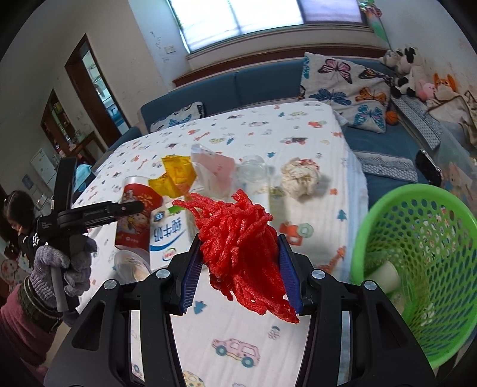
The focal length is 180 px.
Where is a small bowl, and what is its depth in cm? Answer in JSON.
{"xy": [131, 268], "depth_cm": 21.3}
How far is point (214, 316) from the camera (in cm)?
17.3
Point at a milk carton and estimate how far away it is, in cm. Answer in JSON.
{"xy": [168, 235], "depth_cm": 22.3}
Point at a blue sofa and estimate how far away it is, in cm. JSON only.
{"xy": [268, 80], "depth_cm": 107.9}
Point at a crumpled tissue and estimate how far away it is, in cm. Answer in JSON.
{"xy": [301, 177], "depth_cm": 22.1}
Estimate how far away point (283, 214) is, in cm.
24.5
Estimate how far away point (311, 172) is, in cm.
22.3
